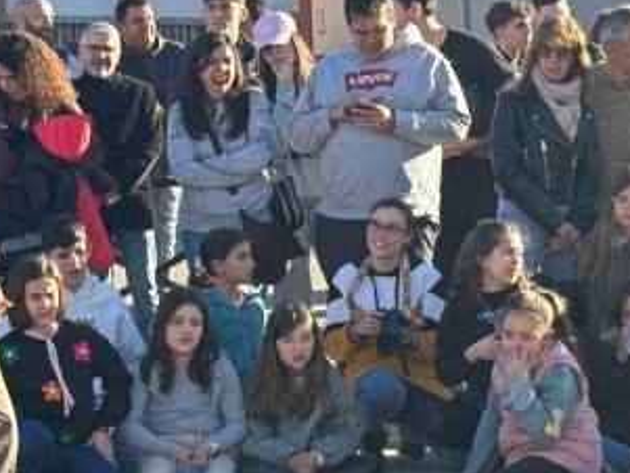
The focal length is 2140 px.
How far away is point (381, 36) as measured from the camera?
9663mm

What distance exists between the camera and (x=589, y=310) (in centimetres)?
934

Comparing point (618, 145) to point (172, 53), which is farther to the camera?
point (172, 53)

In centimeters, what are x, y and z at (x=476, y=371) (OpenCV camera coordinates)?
(68, 57, 901)

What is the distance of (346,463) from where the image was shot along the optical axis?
8.41 meters

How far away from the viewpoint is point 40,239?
9.34 metres

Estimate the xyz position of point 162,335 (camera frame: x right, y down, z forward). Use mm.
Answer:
(-614, 400, 8620)

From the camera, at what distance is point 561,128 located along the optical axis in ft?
32.0

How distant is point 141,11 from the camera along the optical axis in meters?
11.4

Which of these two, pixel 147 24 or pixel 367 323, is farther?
pixel 147 24

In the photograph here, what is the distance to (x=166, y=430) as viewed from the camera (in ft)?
28.3

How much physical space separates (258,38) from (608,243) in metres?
2.73

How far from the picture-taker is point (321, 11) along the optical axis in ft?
115

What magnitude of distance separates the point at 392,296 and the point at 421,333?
222mm

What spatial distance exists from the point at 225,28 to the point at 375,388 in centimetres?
299

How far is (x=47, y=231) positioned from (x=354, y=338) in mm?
1402

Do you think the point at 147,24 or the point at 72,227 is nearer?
the point at 72,227

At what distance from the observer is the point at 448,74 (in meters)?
9.74

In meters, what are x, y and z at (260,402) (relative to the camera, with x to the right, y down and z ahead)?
(-0.22, 0.67, 8.57)

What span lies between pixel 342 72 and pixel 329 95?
12 centimetres

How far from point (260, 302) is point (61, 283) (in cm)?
103
